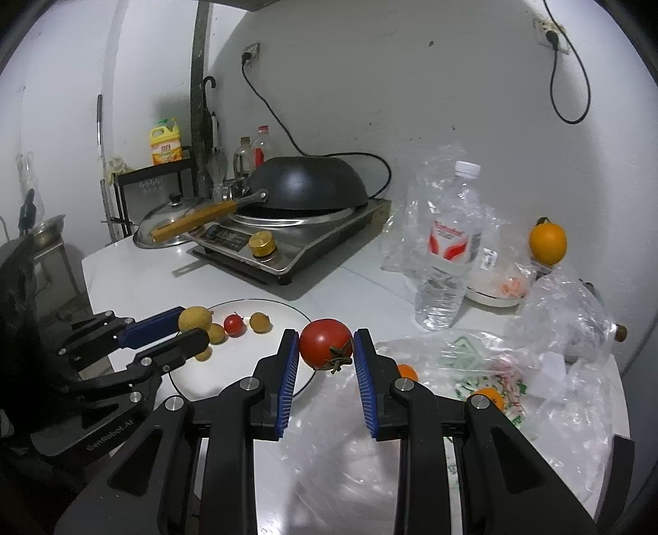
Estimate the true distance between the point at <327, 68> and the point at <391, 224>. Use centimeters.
About 55.8 cm.

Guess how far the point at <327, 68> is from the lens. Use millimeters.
It's roughly 587 mm from the lens.

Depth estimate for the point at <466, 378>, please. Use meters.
Roughly 0.240 m.

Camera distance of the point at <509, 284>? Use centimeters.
Roughly 33.1 cm from the viewpoint.

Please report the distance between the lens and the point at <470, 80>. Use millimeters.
401 mm or so.

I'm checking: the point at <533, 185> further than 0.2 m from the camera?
yes

